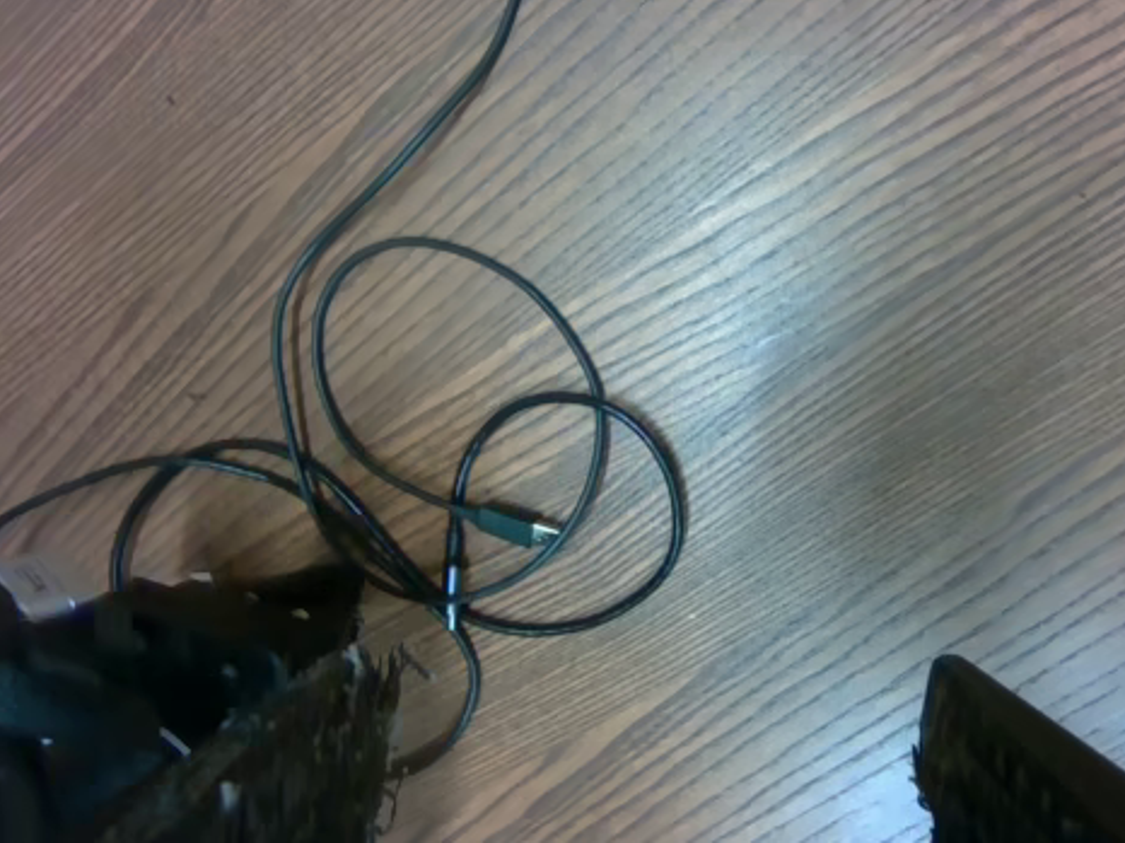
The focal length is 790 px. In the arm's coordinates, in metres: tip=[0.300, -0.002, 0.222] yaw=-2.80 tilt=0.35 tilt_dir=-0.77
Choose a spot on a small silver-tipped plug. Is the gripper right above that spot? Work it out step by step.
Small silver-tipped plug: pixel (534, 530)
Going straight down, the gripper lands at: (759, 425)
Error right in the image ≈ -0.096 m
Error up in the image ≈ -0.048 m
Image right, in the arm's axes = (cos(yaw), sin(yaw)) = (cos(-2.80), sin(-2.80)) = (-0.942, -0.335)
Image up, in the arm's axes = (-sin(yaw), cos(yaw)) = (0.335, -0.942)
Move = error right * image right + error up * image up = -0.096 * (-0.942, -0.335) + (-0.048) * (0.335, -0.942) = (0.074, 0.077) m
New position = tip + move = (0.300, -0.002) + (0.074, 0.077) = (0.374, 0.075) m
Length of the move = sqrt(0.074^2 + 0.077^2) = 0.107 m
Lined up (within 0.02 m)? 0.107 >= 0.02, so no
